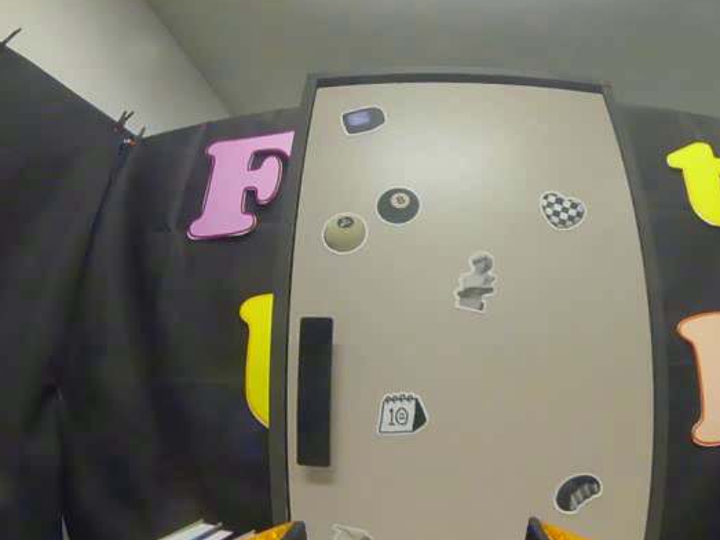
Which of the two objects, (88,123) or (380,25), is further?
(380,25)

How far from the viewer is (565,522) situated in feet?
1.06

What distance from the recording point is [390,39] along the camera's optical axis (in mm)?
1402

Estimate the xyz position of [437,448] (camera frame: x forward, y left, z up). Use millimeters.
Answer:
(368, -66, -181)

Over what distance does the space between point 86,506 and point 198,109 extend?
5.211 ft

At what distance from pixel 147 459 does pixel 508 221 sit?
0.89 m

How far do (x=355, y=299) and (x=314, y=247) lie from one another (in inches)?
3.02

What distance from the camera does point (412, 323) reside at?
411mm

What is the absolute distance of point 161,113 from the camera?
1421mm

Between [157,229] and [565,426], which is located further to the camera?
[157,229]

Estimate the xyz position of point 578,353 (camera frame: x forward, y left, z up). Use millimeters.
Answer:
(378, -203, -84)

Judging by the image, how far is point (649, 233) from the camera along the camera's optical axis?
408 millimetres

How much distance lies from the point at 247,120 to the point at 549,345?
104.8cm

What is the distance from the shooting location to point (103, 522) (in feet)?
2.53

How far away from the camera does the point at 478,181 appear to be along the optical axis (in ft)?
1.49

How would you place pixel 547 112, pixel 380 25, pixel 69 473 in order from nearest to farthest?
pixel 547 112
pixel 69 473
pixel 380 25

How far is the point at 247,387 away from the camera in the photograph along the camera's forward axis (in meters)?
0.83

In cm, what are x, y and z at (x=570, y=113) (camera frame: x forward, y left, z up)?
(47.6, -24.0, 23.0)

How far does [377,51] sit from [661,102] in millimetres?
1040

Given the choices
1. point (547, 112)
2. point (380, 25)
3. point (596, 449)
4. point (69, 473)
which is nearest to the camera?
point (596, 449)

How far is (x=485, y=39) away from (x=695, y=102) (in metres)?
0.81

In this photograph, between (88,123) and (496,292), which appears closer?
(496,292)

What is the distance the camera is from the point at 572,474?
0.34m
